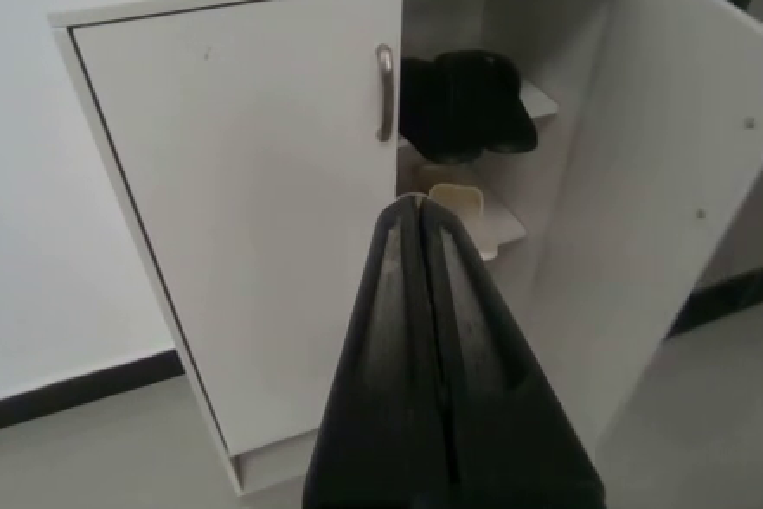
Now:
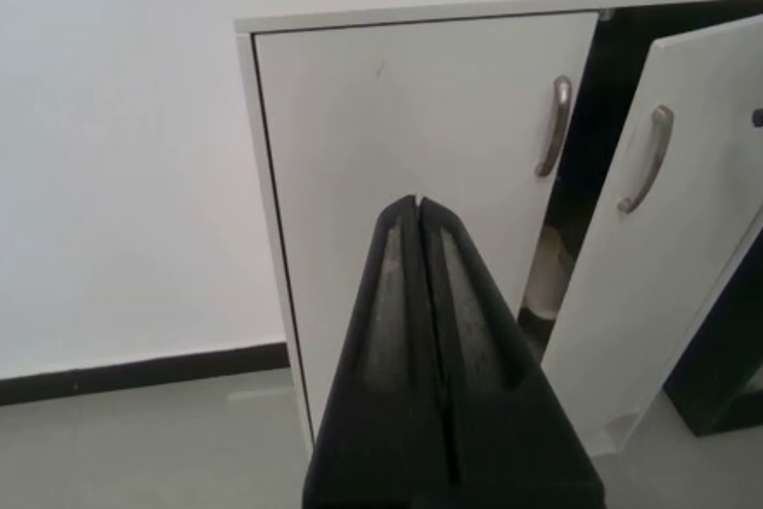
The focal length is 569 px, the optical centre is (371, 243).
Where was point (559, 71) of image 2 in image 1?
[379, 40]
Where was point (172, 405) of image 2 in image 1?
[77, 430]
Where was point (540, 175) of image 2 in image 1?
[382, 140]
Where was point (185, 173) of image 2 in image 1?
[53, 187]
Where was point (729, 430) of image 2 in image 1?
hidden
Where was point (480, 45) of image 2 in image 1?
[299, 23]
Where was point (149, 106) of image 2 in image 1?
[1, 121]
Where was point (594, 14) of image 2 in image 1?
out of view
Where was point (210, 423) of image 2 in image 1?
[120, 440]
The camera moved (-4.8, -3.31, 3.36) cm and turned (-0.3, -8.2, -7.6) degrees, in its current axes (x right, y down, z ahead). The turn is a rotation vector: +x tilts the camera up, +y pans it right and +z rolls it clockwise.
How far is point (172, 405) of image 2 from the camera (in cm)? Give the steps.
In image 1: (77, 430)
Lens distortion: small
Without the rotation = (77, 430) rotated by (0.3, 8.2, 7.6) degrees = (154, 382)
Shift in y = 382 - 405 = -23 px
Pixels from centre = 382 - 243 = 139 px
Depth = (focal length × move down - pixels from centre × move ahead) / shift = (569 × (-3.31) - 139 × 3.36) / (-23) = (-1883.39 - 467.04) / (-23) = -2350.43 / (-23) = 102.2 cm
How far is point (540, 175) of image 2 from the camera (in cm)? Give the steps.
In image 1: (382, 140)
Lens distortion: small
Without the rotation = (382, 140) rotated by (0.3, 8.2, 7.6) degrees = (478, 143)
Shift in x = 478 - 540 = -62 px
Pixels from centre = 478 - 371 = 107 px
Depth = (focal length × move right - pixels from centre × move ahead) / shift = (569 × (-4.8) - 107 × 3.36) / (-62) = (-2731.2 - 359.52) / (-62) = -3090.72 / (-62) = 49.9 cm
